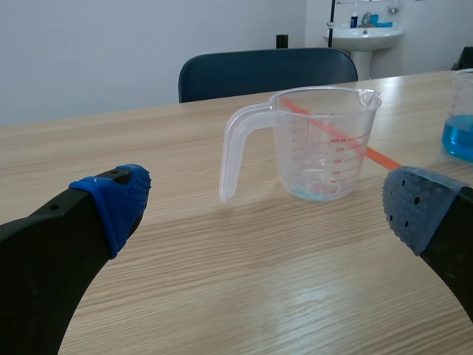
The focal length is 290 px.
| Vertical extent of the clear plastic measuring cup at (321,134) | 83 mm. |
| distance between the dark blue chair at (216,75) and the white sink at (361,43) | 1840 mm. |
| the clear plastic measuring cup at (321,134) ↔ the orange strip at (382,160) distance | 150 mm. |
